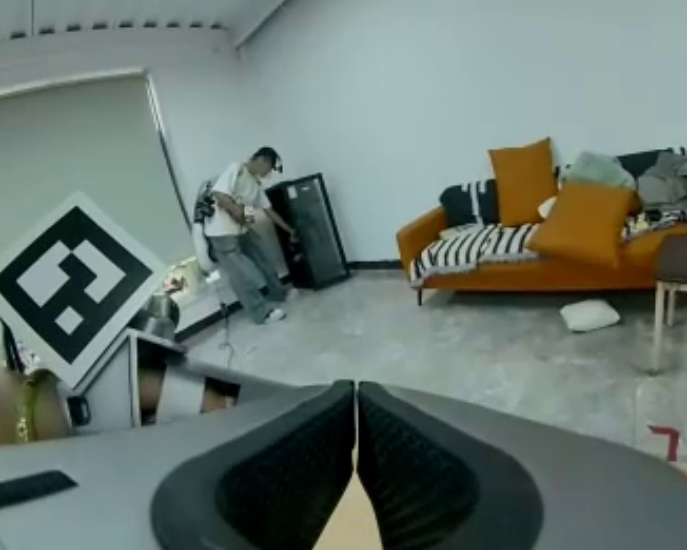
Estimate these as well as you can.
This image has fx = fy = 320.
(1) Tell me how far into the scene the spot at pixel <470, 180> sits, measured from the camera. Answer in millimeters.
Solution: 2022 millimeters.
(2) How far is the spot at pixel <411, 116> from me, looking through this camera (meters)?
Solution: 2.094 meters.
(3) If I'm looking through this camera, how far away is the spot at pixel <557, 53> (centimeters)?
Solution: 131.7 centimeters.
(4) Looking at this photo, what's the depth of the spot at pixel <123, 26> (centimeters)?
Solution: 201.1 centimeters.
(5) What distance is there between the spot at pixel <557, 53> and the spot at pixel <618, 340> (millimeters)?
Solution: 1565 millimeters.
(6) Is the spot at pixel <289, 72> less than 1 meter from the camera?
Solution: No.
